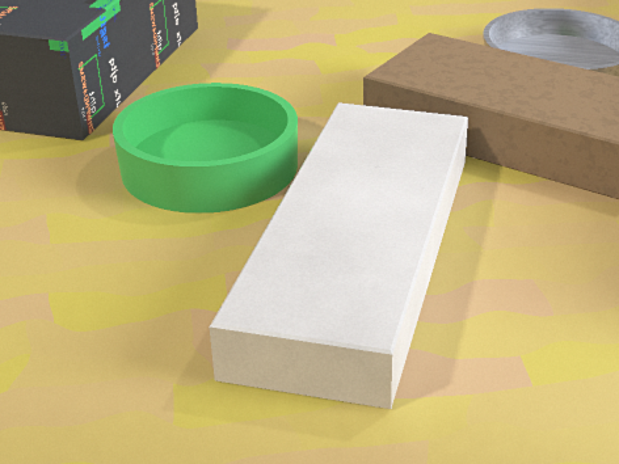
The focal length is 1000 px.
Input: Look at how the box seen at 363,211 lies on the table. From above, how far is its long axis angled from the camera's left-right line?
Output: 74 deg
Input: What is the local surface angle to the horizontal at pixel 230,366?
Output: 90 deg
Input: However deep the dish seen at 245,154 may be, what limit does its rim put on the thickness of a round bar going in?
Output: 59 millimeters
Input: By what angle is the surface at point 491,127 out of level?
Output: 90 deg
